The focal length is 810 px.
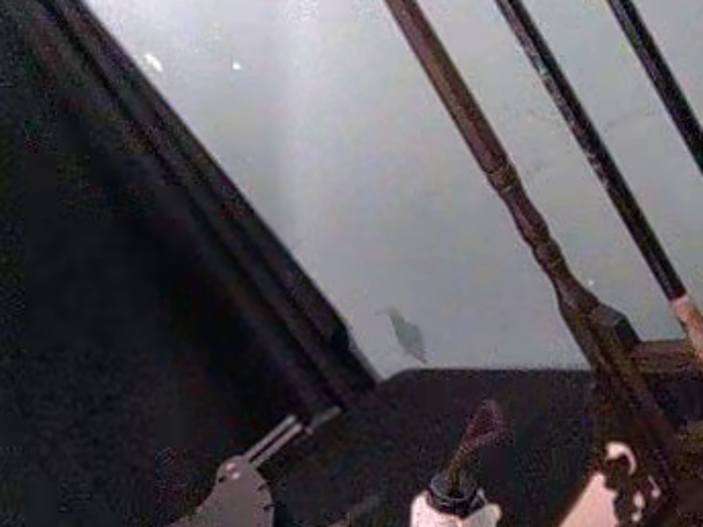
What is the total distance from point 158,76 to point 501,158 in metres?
0.67

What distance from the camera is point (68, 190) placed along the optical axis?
92.5cm

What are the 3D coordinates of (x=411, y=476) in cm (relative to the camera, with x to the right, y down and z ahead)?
(5.2, 18.2, 67.5)

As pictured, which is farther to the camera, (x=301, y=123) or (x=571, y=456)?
(x=301, y=123)

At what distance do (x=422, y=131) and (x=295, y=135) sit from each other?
194mm

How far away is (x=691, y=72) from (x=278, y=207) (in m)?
0.58

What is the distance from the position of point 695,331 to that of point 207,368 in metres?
0.72

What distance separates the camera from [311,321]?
0.98 meters

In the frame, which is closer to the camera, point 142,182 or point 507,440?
point 507,440

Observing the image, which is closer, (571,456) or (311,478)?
(571,456)

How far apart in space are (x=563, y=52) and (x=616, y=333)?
0.18m

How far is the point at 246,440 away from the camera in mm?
956

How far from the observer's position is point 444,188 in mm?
645

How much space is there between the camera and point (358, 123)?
0.68 metres

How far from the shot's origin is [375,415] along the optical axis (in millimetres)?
864

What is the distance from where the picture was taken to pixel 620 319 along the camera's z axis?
357 millimetres

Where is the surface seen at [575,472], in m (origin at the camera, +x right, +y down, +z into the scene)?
(0.145, 0.135, 0.503)

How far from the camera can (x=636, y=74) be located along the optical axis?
424mm

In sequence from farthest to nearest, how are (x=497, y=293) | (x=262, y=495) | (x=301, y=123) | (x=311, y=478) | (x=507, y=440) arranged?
(x=311, y=478), (x=301, y=123), (x=497, y=293), (x=507, y=440), (x=262, y=495)

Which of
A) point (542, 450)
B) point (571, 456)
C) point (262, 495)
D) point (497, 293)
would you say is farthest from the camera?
point (497, 293)

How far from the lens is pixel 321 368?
3.227 feet

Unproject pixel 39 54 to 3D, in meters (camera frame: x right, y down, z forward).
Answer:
(-0.344, -0.231, 0.934)

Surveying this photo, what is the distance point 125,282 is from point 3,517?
0.28m
